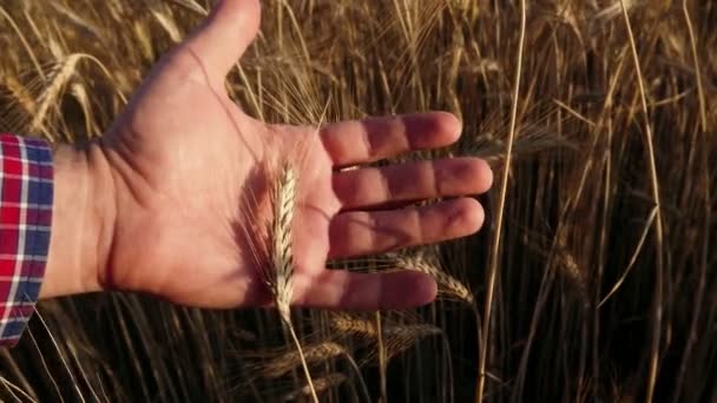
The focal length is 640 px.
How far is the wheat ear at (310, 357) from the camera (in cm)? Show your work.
Edge pixels: (260, 373), (341, 345)
Actual span: about 3.8 cm
Apparent span = sqrt((341 - 260)^2 + (373 - 345)^2) = 86 px
Distance from the camera = focal length * actual span / apparent span = 640 * 3.8 / 86 = 28.3 cm
